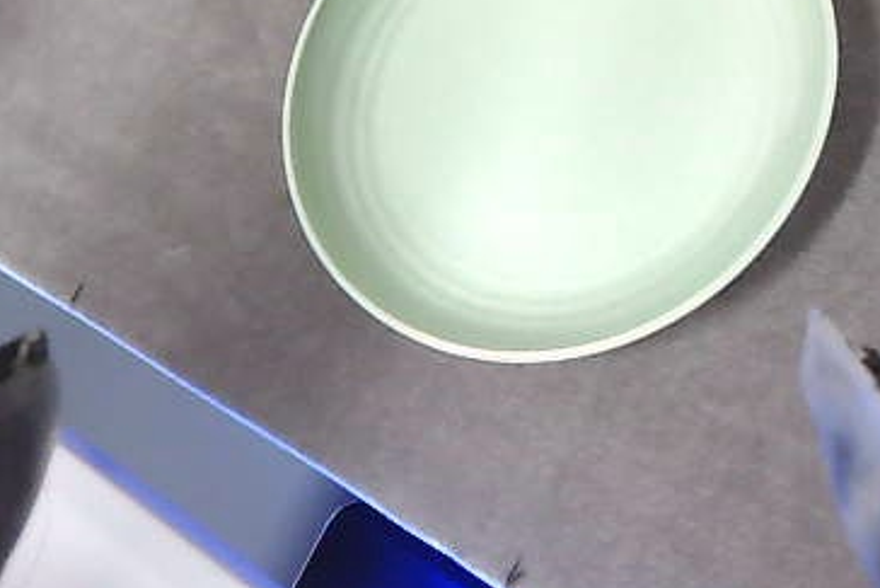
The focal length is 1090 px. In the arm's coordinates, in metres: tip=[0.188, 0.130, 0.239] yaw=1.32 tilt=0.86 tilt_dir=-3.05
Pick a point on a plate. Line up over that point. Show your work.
Plate: pixel (569, 93)
Spot straight below the gripper: (710, 538)
Offset right in the picture ≈ -0.035 m
Offset up in the picture ≈ 0.152 m
Picture right, in the arm's axes = (cos(yaw), sin(yaw)) = (cos(1.32), sin(1.32)) = (0.248, 0.969)
Picture up, in the arm's axes = (-sin(yaw), cos(yaw)) = (-0.969, 0.248)
Move = offset right × picture right + offset up × picture up = -0.035 × (0.248, 0.969) + 0.152 × (-0.969, 0.248) = (-0.156, 0.004) m
New position = tip + move = (0.188, 0.130) + (-0.156, 0.004) = (0.032, 0.134) m
Distance to move = √((-0.156)² + 0.004²) = 0.156 m
Lined up before moving (within 0.02 m)? 0.156 ≥ 0.02, so no
